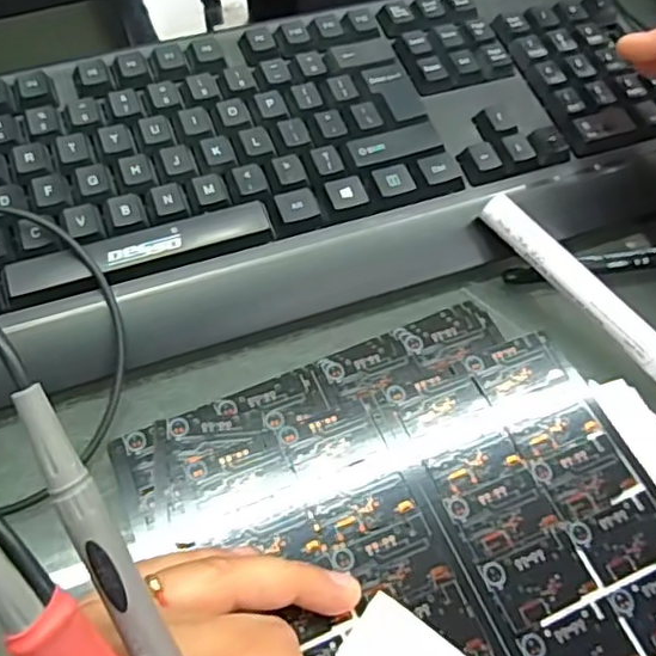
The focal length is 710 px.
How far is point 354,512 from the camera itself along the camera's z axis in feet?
0.88

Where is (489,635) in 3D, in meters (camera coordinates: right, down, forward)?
(0.053, 0.101, 0.255)

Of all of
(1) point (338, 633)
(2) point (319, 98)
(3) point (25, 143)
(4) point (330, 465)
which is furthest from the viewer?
(2) point (319, 98)

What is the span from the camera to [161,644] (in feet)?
0.55

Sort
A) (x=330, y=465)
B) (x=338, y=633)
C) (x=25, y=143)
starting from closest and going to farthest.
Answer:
(x=338, y=633) < (x=330, y=465) < (x=25, y=143)

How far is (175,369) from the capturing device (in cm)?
30.2

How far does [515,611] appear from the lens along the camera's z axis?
0.26 m

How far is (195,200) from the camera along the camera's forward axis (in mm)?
306

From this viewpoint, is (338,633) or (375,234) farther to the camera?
(375,234)

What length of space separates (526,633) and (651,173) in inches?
9.39

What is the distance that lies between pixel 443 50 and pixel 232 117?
0.12m

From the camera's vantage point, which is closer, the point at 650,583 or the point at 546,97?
the point at 650,583

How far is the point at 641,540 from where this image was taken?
0.28 m

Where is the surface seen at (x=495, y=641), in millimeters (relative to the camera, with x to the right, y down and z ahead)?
(55, 103, 255)

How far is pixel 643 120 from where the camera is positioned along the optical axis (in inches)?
14.36

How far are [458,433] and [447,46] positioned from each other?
0.672ft

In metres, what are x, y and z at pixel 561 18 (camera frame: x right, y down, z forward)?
(0.128, -0.171, 0.387)

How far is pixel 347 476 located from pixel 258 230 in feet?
0.36

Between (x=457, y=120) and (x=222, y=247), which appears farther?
(x=457, y=120)

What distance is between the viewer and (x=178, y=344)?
303 mm

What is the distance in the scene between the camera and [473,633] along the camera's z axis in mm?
255

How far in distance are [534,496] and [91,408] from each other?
0.579ft

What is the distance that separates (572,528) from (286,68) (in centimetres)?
23.9
